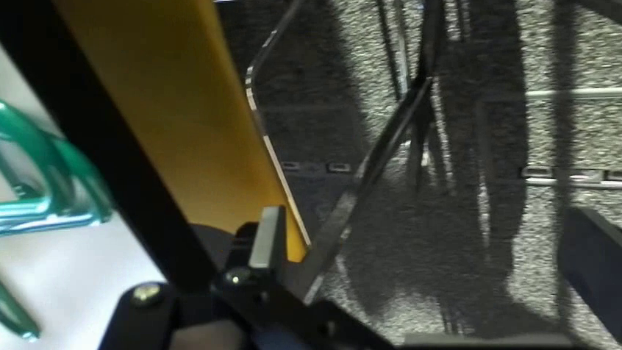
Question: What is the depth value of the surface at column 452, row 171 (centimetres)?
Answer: around 106.4cm

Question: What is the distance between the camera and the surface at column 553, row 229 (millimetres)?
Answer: around 1044mm

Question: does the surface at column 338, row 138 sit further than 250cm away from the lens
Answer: no

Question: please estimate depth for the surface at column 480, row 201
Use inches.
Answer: around 42.6in

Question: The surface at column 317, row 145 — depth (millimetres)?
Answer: around 1196mm

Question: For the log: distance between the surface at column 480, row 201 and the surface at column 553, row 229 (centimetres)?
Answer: around 15.6cm

